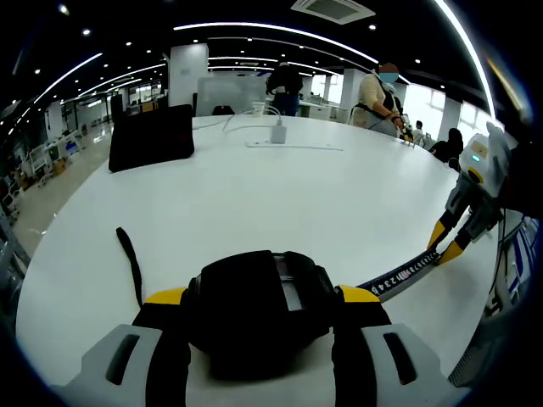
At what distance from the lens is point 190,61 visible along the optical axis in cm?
331.6

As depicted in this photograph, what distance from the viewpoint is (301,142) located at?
544 millimetres

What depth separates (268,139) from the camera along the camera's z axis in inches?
21.36

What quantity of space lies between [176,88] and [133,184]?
503.5cm

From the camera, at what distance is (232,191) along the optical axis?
0.287 meters

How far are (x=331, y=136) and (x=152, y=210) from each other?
2.355 feet

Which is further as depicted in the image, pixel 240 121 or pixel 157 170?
pixel 240 121

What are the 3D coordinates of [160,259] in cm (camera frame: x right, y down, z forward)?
(-11.8, 5.9, 16.8)

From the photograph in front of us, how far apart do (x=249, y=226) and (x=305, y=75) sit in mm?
7221

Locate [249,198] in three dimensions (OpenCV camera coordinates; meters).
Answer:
(-0.028, -0.011, 0.272)

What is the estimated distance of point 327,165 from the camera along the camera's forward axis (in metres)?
0.412

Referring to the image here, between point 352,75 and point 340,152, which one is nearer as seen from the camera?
point 340,152

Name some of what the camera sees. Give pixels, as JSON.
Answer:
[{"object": "black tape measure case", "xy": [259, 304]}]

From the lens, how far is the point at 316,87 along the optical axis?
5.388 meters

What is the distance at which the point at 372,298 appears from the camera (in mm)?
77

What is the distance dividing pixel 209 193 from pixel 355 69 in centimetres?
697.7

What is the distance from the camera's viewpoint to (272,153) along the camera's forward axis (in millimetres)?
439

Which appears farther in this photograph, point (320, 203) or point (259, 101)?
point (259, 101)
